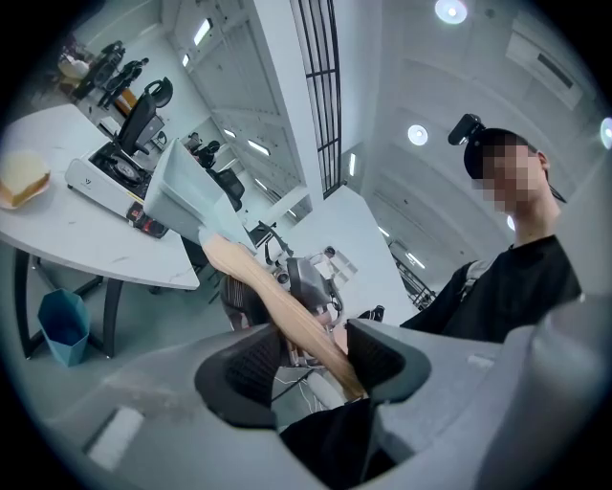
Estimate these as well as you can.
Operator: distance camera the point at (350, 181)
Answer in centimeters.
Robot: approx. 561.3 cm
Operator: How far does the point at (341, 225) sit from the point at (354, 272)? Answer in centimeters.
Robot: approx. 126.2 cm
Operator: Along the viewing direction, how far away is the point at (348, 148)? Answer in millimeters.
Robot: approx. 3465 mm
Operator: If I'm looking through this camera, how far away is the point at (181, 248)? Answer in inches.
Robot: approx. 16.0 in
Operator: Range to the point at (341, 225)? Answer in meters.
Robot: approx. 3.663 m
